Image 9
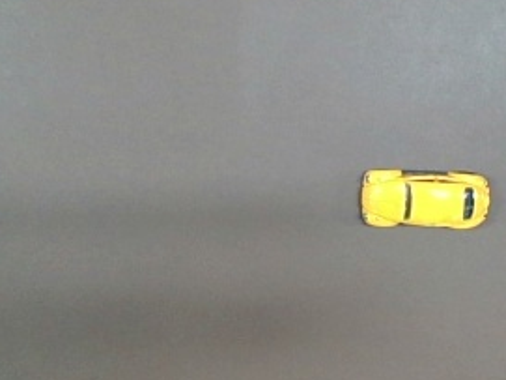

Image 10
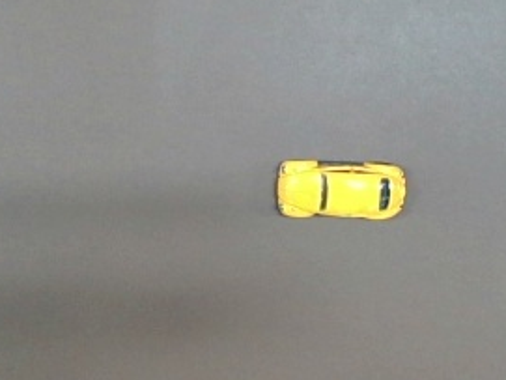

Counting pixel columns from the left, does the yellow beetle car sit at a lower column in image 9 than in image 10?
No.
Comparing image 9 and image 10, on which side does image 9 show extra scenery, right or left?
Left.
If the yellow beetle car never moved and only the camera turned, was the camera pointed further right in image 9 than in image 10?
No.
